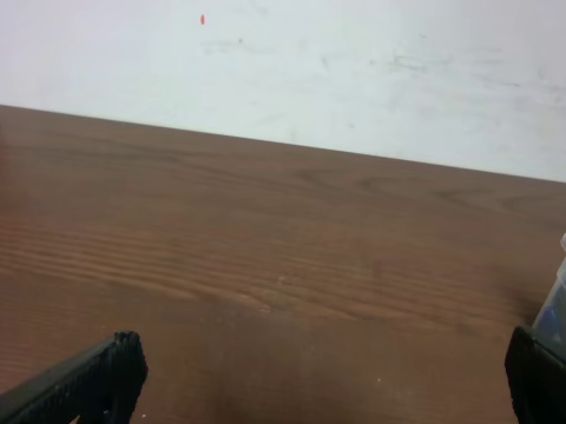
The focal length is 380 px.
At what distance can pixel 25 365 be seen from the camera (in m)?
0.27

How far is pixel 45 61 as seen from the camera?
59.5 cm

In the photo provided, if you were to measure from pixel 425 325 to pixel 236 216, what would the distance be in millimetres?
230

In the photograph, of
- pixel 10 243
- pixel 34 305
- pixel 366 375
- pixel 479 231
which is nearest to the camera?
pixel 366 375

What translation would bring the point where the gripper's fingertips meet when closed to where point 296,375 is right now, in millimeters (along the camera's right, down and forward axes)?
(3, 83, 178)

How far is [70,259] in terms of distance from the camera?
0.36 metres

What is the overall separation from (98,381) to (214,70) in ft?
1.76

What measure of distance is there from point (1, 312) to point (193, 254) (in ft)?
0.49

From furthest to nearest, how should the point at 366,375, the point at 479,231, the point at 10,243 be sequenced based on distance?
the point at 479,231, the point at 10,243, the point at 366,375

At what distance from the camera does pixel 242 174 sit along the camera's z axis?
519mm

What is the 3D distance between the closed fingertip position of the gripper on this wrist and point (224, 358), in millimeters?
207

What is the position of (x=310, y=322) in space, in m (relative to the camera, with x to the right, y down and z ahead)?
(0.023, 0.091, 0.316)

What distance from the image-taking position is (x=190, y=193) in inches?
18.54

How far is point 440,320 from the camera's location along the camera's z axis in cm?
32.4

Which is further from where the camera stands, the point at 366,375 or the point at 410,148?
the point at 410,148

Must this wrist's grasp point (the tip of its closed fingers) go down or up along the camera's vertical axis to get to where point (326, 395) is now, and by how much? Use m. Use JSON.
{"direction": "down", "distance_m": 0.093}

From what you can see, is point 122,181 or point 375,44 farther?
point 375,44

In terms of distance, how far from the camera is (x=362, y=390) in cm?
26.6

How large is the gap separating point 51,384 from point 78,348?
240 mm

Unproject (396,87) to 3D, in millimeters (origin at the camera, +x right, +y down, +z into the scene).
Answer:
(163, -178, 536)

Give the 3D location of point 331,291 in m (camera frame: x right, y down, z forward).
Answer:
(0.045, 0.073, 0.347)

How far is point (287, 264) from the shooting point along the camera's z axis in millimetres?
374

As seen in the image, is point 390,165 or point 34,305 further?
point 390,165

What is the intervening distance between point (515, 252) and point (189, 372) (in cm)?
36.8

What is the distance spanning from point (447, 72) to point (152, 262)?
17.74 inches

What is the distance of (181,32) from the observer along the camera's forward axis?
54.2 cm

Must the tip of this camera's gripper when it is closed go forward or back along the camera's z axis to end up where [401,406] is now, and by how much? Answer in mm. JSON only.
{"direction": "forward", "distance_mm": 162}
